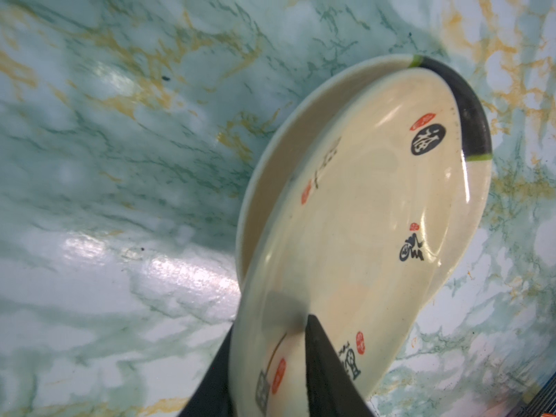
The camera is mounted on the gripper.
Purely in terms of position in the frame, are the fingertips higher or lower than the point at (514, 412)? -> Higher
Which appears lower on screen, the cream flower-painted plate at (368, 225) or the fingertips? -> The fingertips
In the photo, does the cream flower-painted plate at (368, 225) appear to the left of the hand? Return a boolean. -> False
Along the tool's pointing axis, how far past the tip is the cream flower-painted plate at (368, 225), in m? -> 0.039 m
